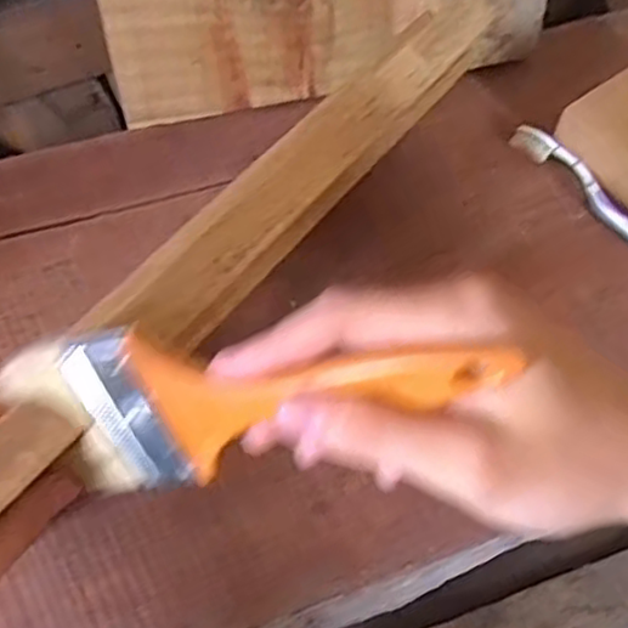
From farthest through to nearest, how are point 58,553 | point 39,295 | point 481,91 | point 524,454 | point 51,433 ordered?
point 481,91
point 39,295
point 58,553
point 51,433
point 524,454

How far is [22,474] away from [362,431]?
0.431 feet

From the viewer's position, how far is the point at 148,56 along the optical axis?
0.508 m

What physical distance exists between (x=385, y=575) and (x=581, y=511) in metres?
0.169

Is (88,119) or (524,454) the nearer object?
(524,454)

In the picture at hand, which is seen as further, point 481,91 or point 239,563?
point 481,91

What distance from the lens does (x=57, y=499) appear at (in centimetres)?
32.0

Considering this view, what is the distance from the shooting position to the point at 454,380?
24.3 centimetres

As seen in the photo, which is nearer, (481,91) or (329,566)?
(329,566)

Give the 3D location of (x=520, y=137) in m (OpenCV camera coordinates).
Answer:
(0.144, -0.123, 0.558)

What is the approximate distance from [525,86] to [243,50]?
0.216m

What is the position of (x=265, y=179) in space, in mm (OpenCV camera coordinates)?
(-22, -62, 367)

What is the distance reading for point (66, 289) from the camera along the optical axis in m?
0.467

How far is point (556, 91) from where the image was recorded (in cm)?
59.1

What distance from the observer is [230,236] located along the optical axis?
353mm

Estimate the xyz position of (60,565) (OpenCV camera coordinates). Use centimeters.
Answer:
(-12.3, 12.1, 38.3)

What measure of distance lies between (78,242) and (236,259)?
173mm

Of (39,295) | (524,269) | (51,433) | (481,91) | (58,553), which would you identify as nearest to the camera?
(51,433)

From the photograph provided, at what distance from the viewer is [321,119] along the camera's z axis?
38.9 centimetres

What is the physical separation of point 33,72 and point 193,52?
0.572 ft

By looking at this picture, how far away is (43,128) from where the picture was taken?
0.629 meters

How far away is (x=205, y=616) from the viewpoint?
380 millimetres

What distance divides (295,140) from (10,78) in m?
0.338
